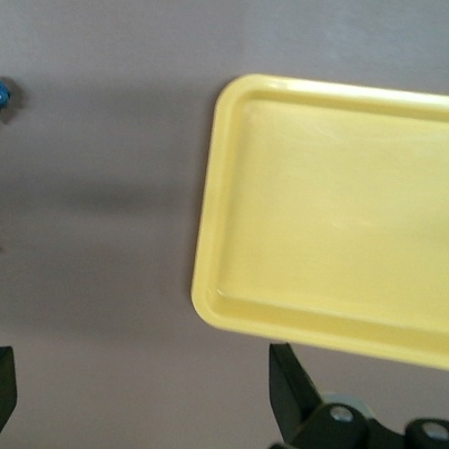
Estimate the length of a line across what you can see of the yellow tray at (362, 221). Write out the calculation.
Physical span ≈ 26.2 cm
Opposite edges: (355, 351), (384, 90)
Span in pixels = √((384 - 355)² + (351 - 90)²) = 263 px
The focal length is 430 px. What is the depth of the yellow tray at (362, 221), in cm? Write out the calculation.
Depth = focal length · physical span / span in pixels = 430 · 26.2 / 263 = 42.8 cm
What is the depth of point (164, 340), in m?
0.51
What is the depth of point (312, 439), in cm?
9.4
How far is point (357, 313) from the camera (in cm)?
46.0
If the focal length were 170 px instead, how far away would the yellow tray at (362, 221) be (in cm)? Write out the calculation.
Depth = focal length · physical span / span in pixels = 170 · 26.2 / 263 = 16.9 cm
